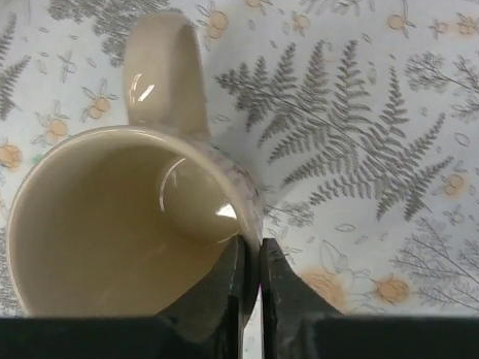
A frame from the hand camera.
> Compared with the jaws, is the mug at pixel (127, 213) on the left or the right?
left
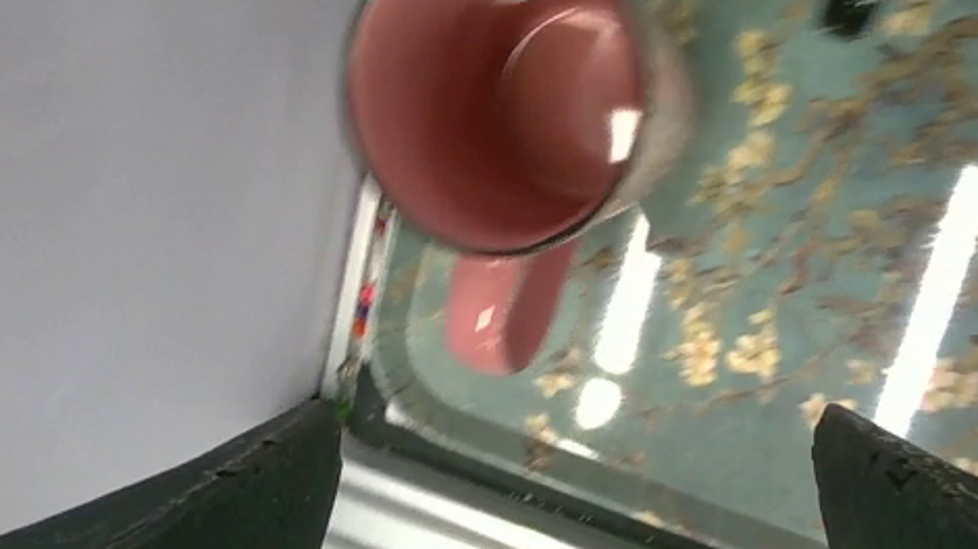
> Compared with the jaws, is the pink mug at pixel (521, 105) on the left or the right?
left
